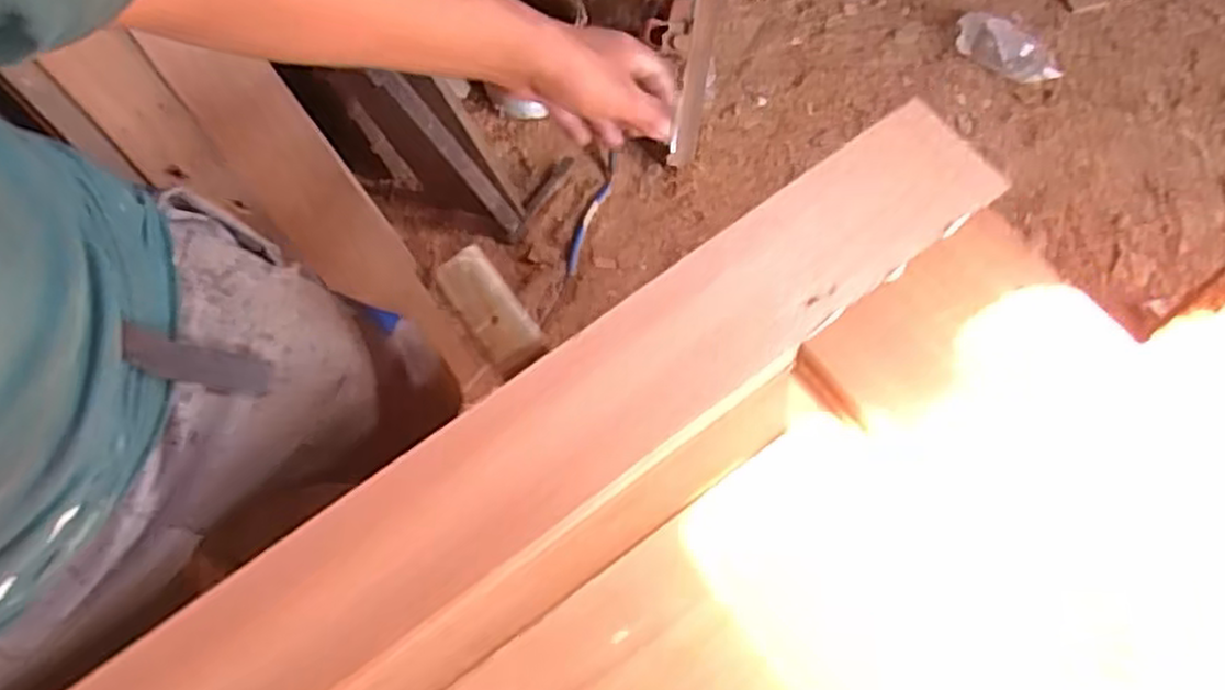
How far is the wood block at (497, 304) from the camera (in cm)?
64.4
